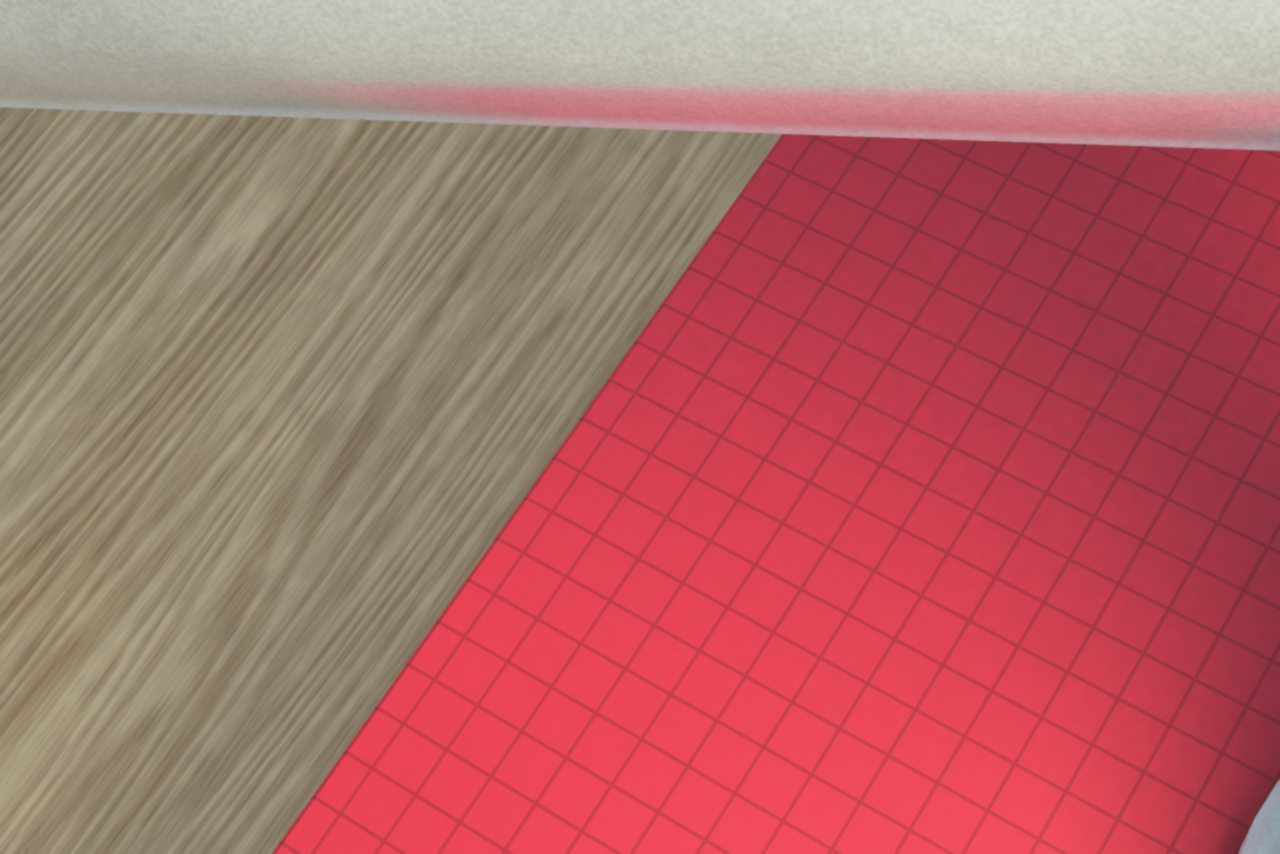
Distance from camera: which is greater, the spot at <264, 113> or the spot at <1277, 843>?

I'd go with the spot at <1277, 843>.

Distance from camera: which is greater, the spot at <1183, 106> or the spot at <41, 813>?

I'd go with the spot at <41, 813>.

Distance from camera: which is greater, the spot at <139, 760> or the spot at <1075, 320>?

I'd go with the spot at <139, 760>.

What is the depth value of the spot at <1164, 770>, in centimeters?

60.1 centimeters.

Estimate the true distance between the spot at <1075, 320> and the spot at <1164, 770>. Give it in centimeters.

Around 15.2 centimeters.

